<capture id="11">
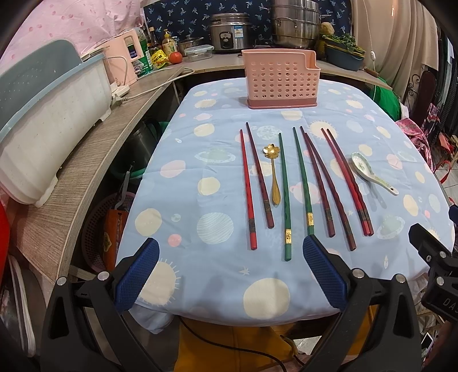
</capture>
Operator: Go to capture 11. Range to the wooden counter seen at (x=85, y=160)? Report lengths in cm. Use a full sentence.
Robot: Along the camera's viewing axis, the wooden counter seen at (x=85, y=160) is 25.6cm out.
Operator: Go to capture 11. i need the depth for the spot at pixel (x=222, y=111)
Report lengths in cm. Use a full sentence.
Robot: The camera sees the spot at pixel (x=222, y=111) at a depth of 40.7cm.
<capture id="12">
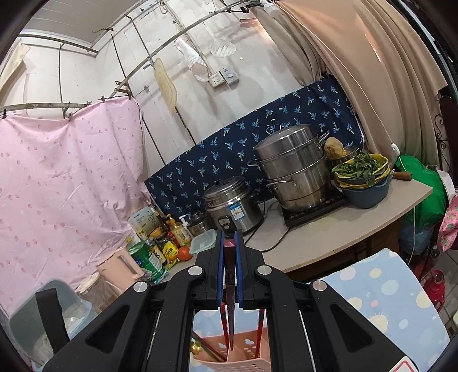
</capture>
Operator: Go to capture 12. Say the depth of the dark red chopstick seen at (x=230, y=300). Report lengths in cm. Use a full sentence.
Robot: Looking through the camera, the dark red chopstick seen at (x=230, y=300) is about 10.4cm away.
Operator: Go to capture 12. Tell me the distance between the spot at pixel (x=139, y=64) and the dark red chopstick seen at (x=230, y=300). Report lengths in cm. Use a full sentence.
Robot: Between the spot at pixel (x=139, y=64) and the dark red chopstick seen at (x=230, y=300), the distance is 134.1cm.
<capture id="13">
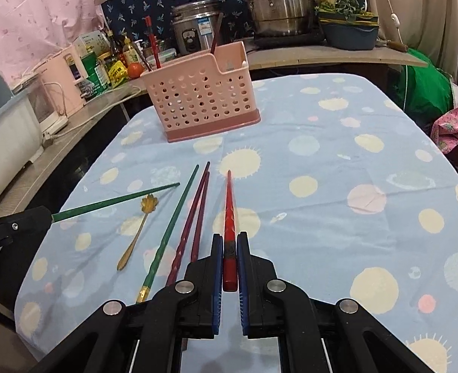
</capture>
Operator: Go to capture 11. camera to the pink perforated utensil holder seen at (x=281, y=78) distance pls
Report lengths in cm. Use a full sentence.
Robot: The picture puts the pink perforated utensil holder seen at (x=281, y=78) at a depth of 33.7cm.
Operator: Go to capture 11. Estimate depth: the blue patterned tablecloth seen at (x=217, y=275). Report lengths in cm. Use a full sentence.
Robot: In camera coordinates, the blue patterned tablecloth seen at (x=217, y=275) has a depth of 18.7cm.
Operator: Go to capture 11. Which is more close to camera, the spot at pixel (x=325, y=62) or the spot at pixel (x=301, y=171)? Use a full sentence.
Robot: Comparing how far the spot at pixel (x=325, y=62) and the spot at pixel (x=301, y=171) are from the camera, the nearer is the spot at pixel (x=301, y=171).
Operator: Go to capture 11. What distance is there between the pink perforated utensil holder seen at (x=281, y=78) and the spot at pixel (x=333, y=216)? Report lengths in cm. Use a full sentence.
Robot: A string stretched from the pink perforated utensil holder seen at (x=281, y=78) to the spot at pixel (x=333, y=216) would measure 31.4cm.
